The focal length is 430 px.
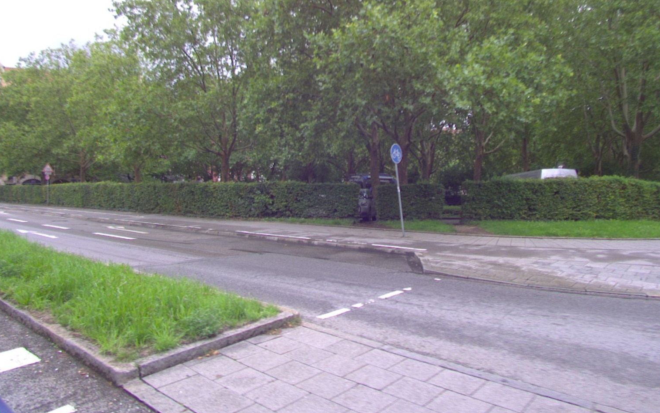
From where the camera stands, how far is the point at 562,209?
57.3 feet

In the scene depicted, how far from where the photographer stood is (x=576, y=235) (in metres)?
12.9

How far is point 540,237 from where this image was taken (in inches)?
507

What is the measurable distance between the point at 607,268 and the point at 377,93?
290 inches

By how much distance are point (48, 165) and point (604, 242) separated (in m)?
52.9

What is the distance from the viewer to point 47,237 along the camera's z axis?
15642mm

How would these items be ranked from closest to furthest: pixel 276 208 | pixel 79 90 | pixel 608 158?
pixel 276 208
pixel 79 90
pixel 608 158

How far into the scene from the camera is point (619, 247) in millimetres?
11242

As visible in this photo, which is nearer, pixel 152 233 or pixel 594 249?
pixel 594 249

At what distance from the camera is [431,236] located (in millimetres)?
14547

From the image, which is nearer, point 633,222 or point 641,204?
point 633,222

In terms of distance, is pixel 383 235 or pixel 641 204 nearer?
pixel 383 235

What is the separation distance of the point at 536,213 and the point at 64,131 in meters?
43.0

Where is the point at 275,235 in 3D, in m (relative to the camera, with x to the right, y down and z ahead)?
(-1.92, 0.98, 15.31)

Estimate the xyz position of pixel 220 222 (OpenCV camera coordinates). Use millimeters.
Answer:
(-5465, 768, 21784)

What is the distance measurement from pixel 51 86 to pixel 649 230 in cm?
4460

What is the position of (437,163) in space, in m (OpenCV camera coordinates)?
(12.83, -4.98, 51.58)

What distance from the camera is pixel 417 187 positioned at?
1849 centimetres

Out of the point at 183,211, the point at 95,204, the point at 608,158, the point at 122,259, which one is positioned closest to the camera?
the point at 122,259

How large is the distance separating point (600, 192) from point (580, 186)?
36.8 inches

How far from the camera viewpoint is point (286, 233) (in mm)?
16029

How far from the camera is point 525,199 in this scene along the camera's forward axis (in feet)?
57.3

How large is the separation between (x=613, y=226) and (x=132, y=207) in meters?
26.5
